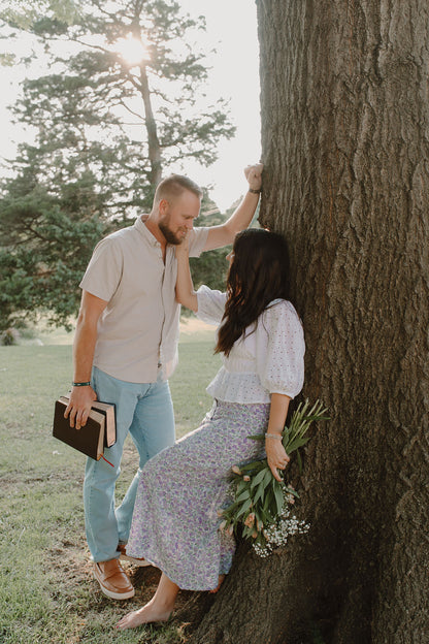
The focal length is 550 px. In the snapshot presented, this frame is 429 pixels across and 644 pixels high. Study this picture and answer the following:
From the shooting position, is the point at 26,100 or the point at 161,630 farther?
the point at 26,100

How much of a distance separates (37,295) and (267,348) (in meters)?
14.9

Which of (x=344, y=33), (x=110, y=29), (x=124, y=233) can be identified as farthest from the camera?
(x=110, y=29)

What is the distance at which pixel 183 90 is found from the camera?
1744 centimetres

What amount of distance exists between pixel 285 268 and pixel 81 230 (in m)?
14.5

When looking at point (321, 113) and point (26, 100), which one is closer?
point (321, 113)

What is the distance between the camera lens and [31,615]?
2.78 meters

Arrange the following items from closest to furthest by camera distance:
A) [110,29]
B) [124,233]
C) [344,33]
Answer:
1. [344,33]
2. [124,233]
3. [110,29]

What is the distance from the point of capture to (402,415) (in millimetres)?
2289

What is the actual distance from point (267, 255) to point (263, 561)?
138cm

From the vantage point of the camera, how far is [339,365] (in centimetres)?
241

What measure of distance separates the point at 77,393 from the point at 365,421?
4.83ft

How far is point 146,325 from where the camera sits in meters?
3.04

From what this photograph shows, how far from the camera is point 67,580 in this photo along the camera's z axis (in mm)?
3113

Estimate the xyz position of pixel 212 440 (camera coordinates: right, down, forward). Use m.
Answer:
(-0.01, 0.54, 2.50)

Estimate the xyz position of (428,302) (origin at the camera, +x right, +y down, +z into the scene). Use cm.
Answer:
(88, -8, 225)

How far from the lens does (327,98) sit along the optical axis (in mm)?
2369

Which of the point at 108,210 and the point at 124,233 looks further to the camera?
the point at 108,210

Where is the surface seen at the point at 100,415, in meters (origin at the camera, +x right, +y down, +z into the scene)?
(-0.59, 0.48, 2.84)

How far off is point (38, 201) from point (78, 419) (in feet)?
50.0

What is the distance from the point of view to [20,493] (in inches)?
175

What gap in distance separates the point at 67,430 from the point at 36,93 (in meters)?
16.6

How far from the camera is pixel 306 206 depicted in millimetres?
2482
